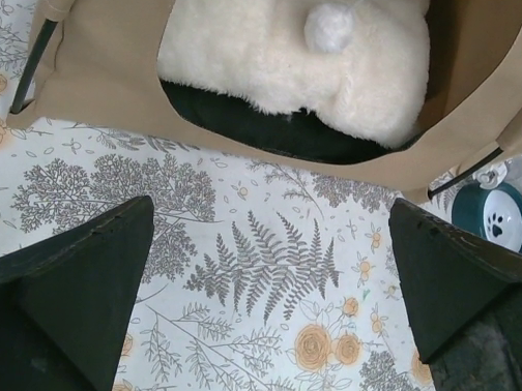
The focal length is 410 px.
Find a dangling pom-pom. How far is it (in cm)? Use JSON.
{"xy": [328, 26], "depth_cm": 29.2}
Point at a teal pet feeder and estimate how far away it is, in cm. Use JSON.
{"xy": [496, 214], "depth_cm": 51.2}
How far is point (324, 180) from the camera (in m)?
0.42
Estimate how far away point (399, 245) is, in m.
0.14
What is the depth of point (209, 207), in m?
0.36
